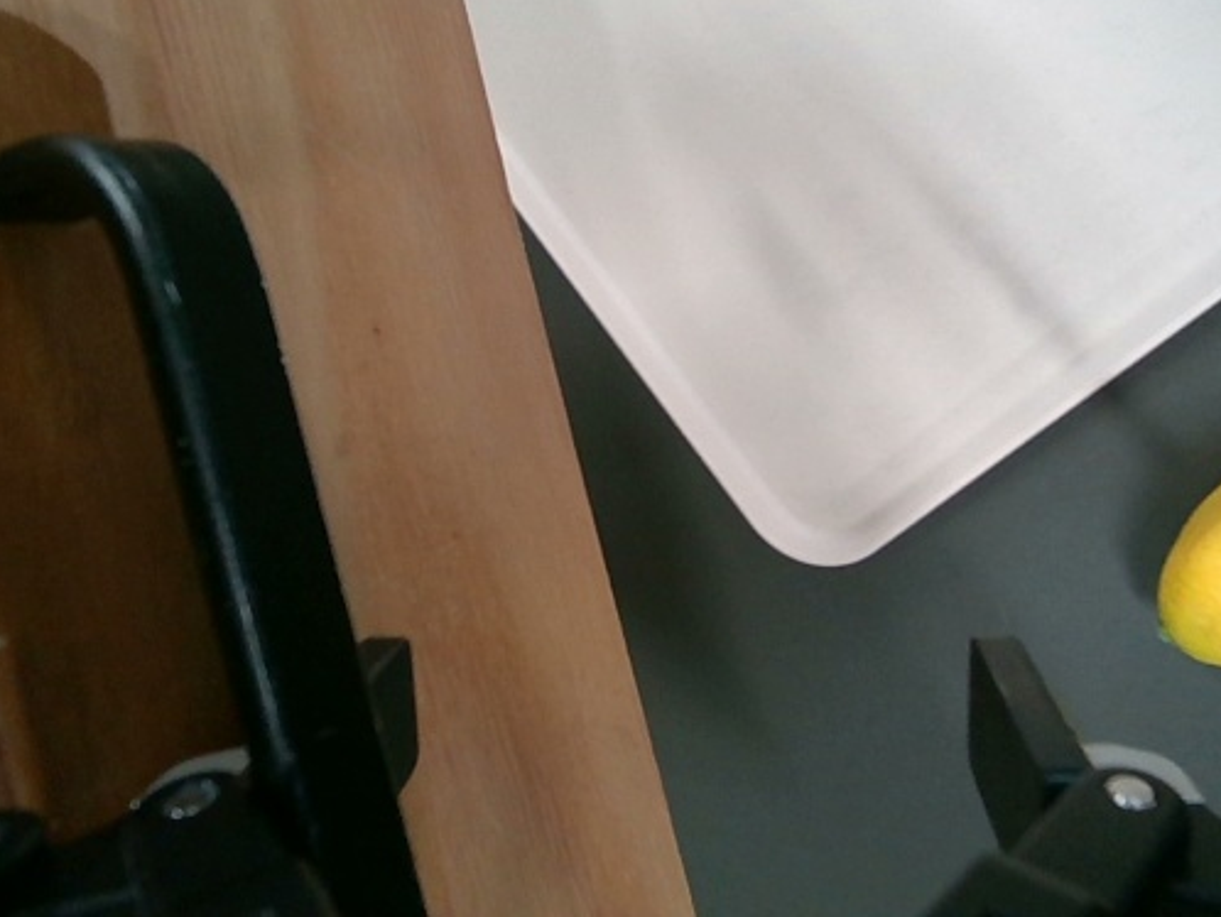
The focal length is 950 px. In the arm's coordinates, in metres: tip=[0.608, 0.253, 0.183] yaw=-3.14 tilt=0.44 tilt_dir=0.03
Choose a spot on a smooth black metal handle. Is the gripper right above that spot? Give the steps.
Smooth black metal handle: pixel (177, 236)
Where the gripper would land: (959, 406)
Error right in the picture ≈ -0.031 m
Error up in the picture ≈ 0.071 m
Picture right, in the arm's axes = (cos(yaw), sin(yaw)) = (cos(-3.14), sin(-3.14)) = (-1.000, -0.002)
Picture up, in the arm's axes = (-sin(yaw), cos(yaw)) = (0.002, -1.000)
Move = error right × picture right + error up × picture up = -0.031 × (-1.000, -0.002) + 0.071 × (0.002, -1.000) = (0.031, -0.071) m
Goal = tip + move = (0.608, 0.253) + (0.031, -0.071) = (0.639, 0.182) m
Distance to move = √(0.031² + (-0.071)²) = 0.077 m
Lined up (within 0.02 m)? 0.077 ≥ 0.02, so no
